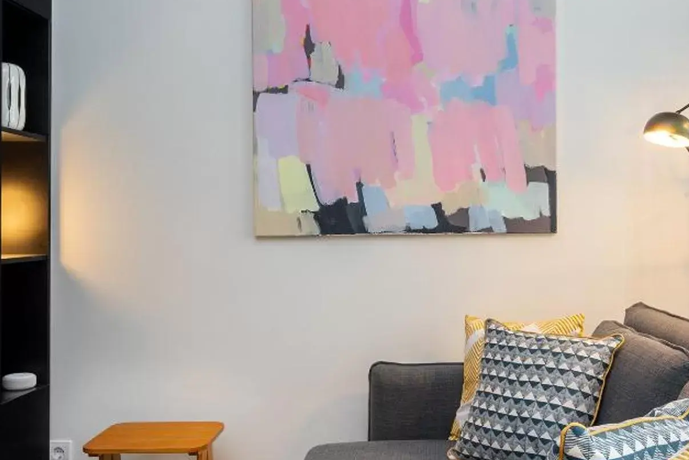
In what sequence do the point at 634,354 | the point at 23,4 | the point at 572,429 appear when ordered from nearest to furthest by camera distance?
the point at 572,429
the point at 634,354
the point at 23,4

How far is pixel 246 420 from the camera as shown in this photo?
3205 millimetres

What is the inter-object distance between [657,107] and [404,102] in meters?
0.92

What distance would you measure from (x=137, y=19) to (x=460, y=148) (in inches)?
50.0

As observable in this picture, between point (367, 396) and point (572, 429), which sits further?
point (367, 396)

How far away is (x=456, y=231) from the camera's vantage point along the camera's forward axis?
3.18 meters

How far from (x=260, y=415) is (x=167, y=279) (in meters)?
0.60

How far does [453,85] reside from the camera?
10.4 ft

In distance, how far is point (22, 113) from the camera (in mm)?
2973

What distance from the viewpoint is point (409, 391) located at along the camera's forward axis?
287 centimetres

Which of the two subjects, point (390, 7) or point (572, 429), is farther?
point (390, 7)

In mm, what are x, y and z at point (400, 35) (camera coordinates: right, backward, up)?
(201, -3152, 704)

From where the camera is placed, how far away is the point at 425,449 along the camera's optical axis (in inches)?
106

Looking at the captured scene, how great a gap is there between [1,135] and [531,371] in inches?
71.4

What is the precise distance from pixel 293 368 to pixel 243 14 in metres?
1.30

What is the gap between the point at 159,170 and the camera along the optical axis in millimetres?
3175

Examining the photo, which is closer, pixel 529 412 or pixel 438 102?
pixel 529 412

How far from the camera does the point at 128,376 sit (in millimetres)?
3189

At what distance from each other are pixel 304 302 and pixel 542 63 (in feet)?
4.01

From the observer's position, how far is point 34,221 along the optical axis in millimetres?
3137

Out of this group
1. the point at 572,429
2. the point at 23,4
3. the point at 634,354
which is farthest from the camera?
the point at 23,4

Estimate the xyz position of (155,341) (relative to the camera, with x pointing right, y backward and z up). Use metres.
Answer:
(-0.69, -3.19, -0.41)

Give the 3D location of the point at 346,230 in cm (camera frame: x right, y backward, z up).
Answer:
(1, -317, 0)
